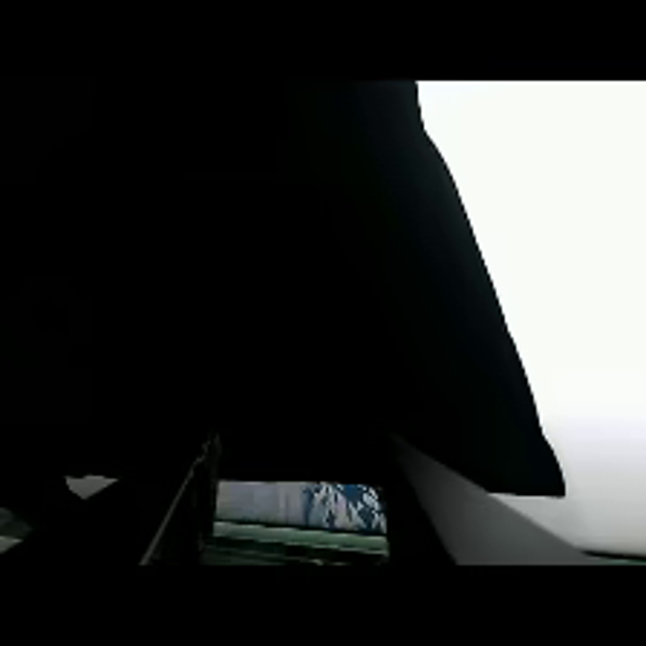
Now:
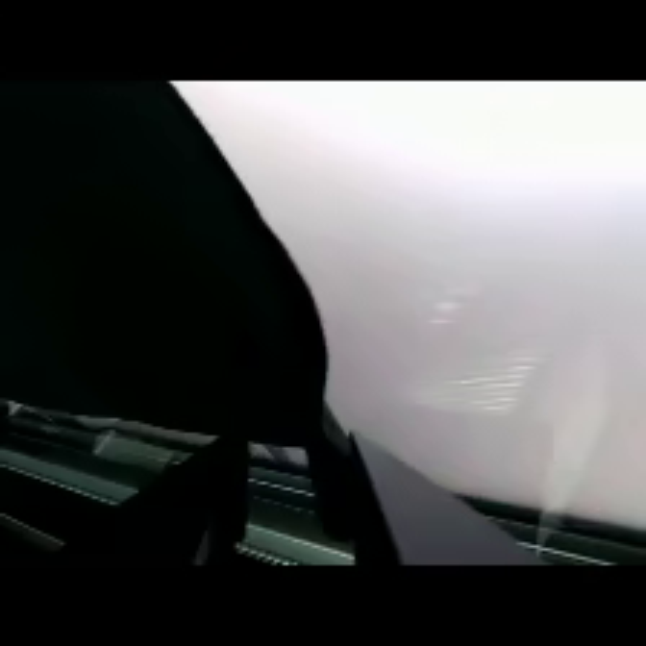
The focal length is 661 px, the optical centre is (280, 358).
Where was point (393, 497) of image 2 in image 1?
on the gripper
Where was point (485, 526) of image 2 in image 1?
on the gripper
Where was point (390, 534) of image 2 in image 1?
on the gripper
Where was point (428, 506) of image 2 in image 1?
on the gripper
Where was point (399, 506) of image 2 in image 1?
on the gripper
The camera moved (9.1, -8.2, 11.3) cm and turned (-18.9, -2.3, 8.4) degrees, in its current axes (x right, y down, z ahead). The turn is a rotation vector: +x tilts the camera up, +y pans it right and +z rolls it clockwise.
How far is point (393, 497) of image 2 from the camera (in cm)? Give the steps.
Match in image 1: it moves with the camera, so can't triangulate
Estimated depth ≈ 12.5 cm
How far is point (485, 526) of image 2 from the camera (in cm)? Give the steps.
Match in image 1: it moves with the camera, so can't triangulate
Estimated depth ≈ 11.3 cm
